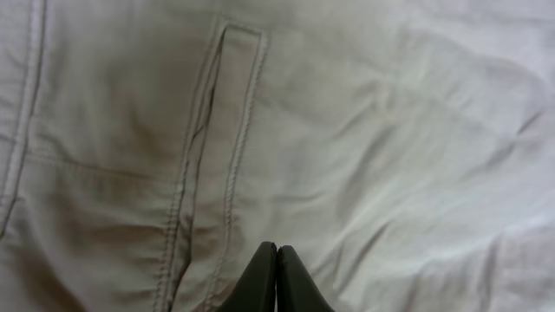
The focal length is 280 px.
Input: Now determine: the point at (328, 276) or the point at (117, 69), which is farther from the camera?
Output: Depth comparison of the point at (328, 276) and the point at (117, 69): the farther is the point at (328, 276).
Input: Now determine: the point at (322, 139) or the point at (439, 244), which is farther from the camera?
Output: Depth comparison of the point at (322, 139) and the point at (439, 244): the farther is the point at (439, 244).
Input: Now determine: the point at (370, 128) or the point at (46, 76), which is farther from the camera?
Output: Depth comparison of the point at (370, 128) and the point at (46, 76): the farther is the point at (370, 128).
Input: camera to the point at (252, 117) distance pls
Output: The distance from the camera to the point at (252, 117) is 14.2 centimeters.
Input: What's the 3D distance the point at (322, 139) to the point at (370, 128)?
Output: The 3D distance between the point at (322, 139) and the point at (370, 128) comes to 2.9 centimeters.
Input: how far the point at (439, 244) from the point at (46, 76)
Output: Straight-line distance, the point at (439, 244) to the point at (46, 76): 22.6 centimeters.
